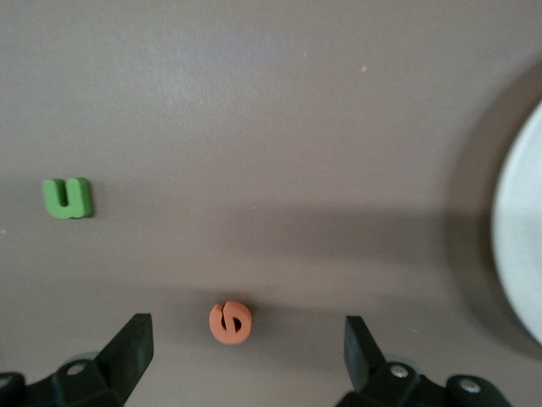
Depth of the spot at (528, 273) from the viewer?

Approx. 18.6 cm.

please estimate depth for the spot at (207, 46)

Approx. 18.4 cm.

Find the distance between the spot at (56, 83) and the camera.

Approx. 19.1 cm.

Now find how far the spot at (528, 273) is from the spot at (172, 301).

Approx. 21.4 cm.

